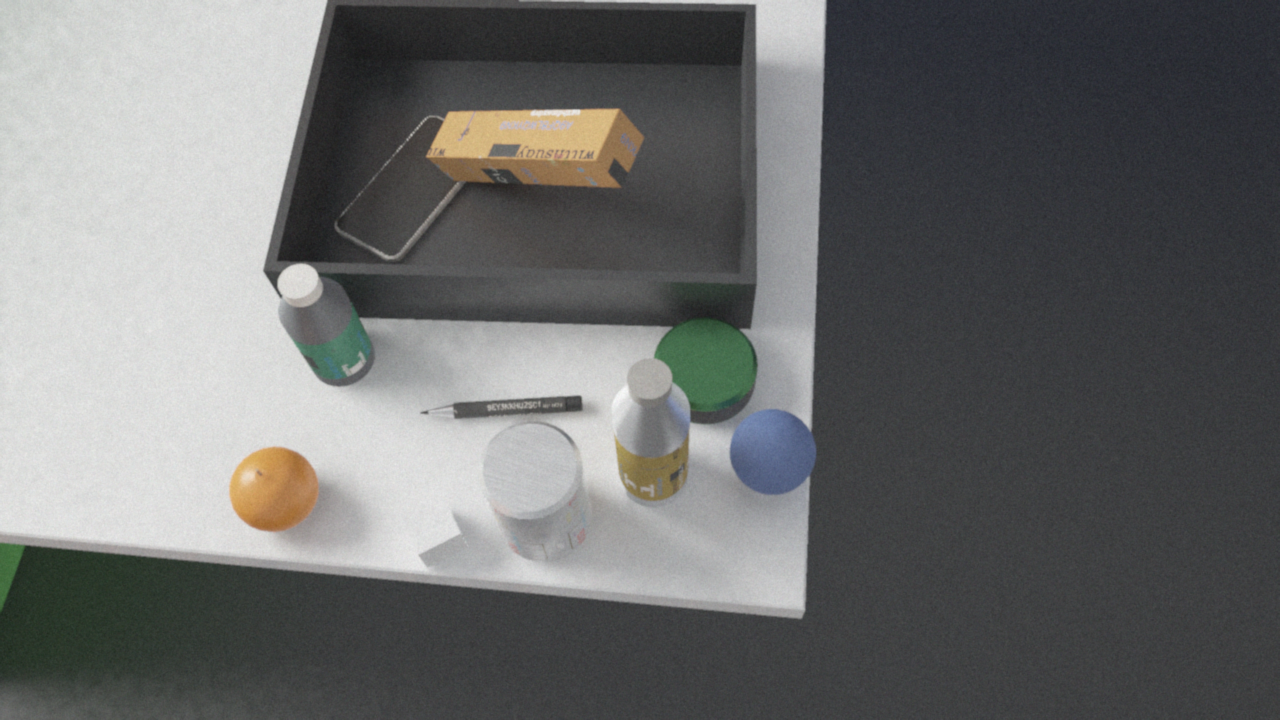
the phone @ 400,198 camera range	994 millimetres
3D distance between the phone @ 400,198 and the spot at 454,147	78 millimetres
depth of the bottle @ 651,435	749 millimetres
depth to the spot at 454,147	957 millimetres
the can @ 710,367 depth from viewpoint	882 millimetres
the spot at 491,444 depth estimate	775 millimetres
